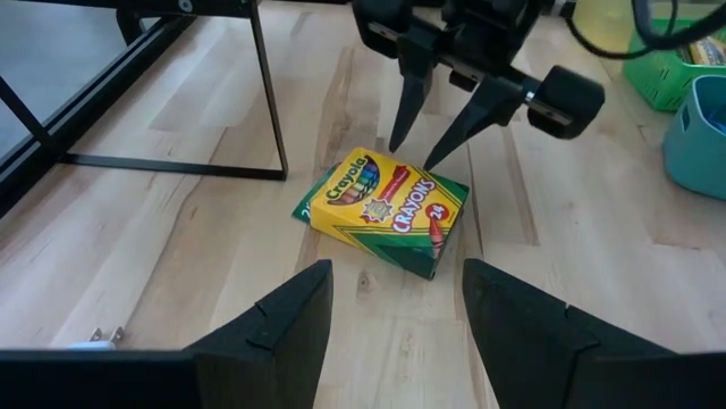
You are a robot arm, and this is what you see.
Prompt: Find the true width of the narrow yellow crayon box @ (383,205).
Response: 9.7 centimeters.

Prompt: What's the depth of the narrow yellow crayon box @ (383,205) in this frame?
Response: 26.0 centimeters.

